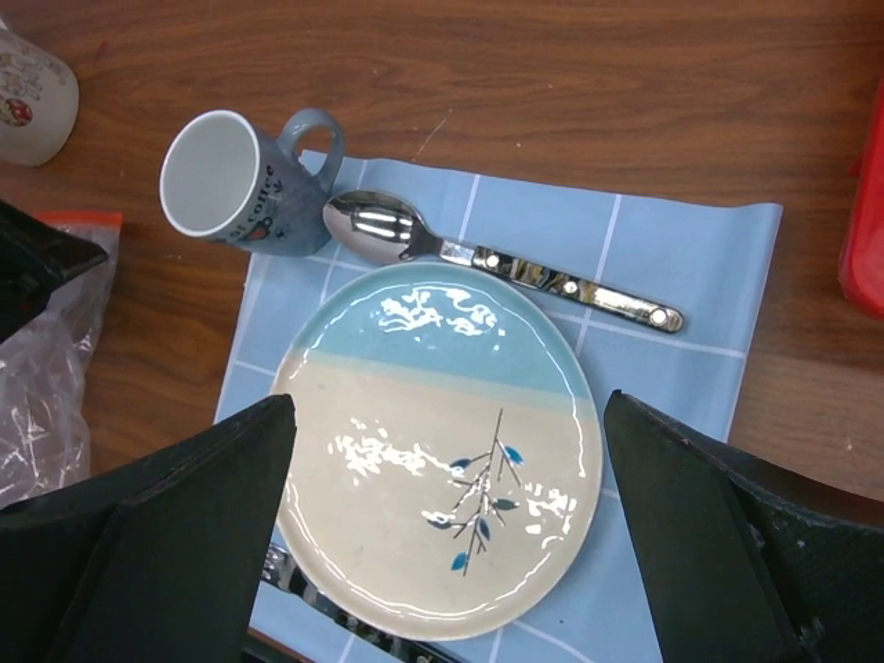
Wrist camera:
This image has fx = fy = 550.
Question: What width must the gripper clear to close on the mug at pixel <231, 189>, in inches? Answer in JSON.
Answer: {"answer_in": 2.6}

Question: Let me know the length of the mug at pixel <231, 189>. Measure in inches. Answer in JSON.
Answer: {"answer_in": 3.7}

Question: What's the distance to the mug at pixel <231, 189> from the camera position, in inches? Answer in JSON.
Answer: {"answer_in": 12.1}

